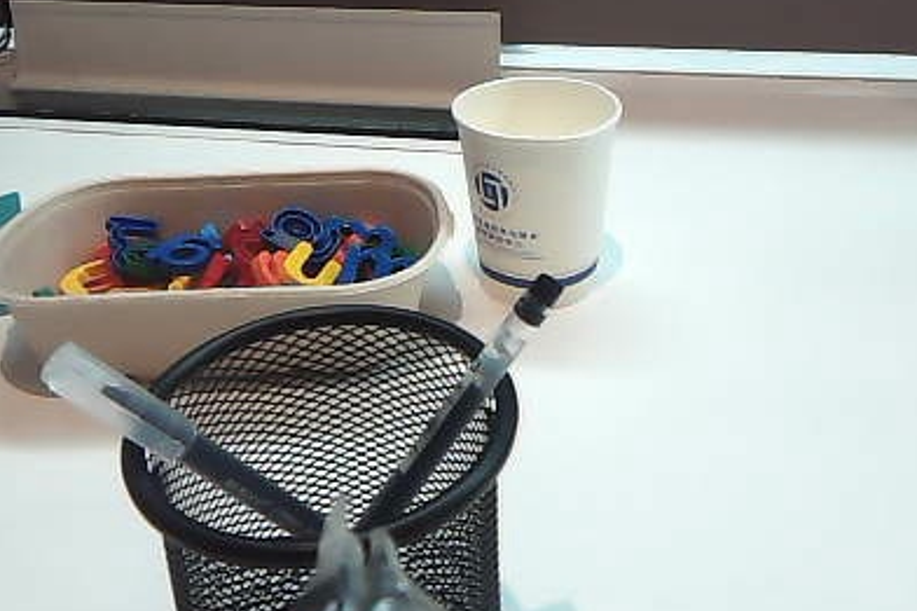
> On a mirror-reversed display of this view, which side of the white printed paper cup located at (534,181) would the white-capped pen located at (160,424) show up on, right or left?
right
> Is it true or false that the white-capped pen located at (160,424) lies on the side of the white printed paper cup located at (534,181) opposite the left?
false
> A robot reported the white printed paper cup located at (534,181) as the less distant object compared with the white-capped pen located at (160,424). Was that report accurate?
no
